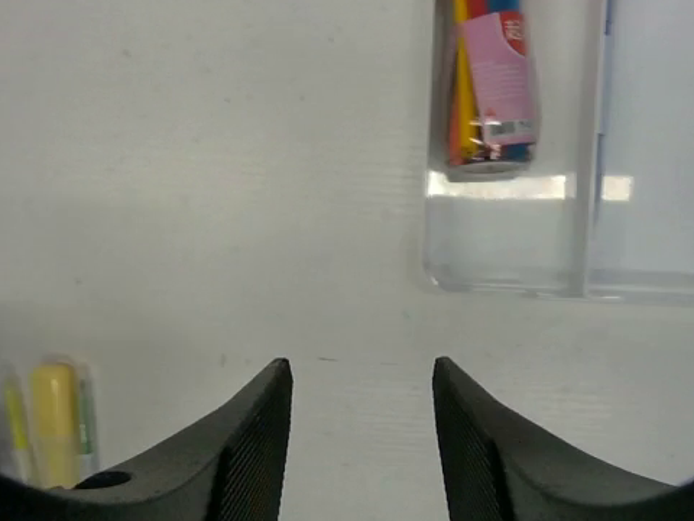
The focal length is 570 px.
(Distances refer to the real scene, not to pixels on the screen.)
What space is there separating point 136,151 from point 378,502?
24.8 cm

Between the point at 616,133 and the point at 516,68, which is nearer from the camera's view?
the point at 516,68

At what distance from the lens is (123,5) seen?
0.33m

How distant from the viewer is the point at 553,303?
30.0cm

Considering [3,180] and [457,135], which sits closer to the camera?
[457,135]

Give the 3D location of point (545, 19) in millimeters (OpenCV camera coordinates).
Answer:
(102, -123, 292)

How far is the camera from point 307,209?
32.1cm

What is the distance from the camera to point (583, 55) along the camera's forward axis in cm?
28.9

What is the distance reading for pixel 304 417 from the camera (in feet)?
1.08

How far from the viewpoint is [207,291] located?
33.4 centimetres

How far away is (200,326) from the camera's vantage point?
33.6 centimetres

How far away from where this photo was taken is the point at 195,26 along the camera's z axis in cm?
32.7

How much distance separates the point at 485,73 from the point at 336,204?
4.15 inches

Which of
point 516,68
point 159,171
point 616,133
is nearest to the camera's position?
point 516,68

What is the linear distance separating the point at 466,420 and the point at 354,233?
21.8cm

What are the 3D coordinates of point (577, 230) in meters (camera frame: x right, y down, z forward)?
(0.121, -0.015, 0.295)

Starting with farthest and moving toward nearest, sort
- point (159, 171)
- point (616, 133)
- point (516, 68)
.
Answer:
point (159, 171) > point (616, 133) > point (516, 68)

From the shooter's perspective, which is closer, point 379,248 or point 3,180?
point 379,248

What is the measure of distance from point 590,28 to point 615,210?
9.3cm

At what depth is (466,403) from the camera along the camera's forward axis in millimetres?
109

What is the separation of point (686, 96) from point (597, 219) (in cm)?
7.3

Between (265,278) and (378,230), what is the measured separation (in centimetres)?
7.0

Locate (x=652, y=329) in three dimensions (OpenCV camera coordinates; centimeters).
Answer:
(16.2, 3.6, 29.2)
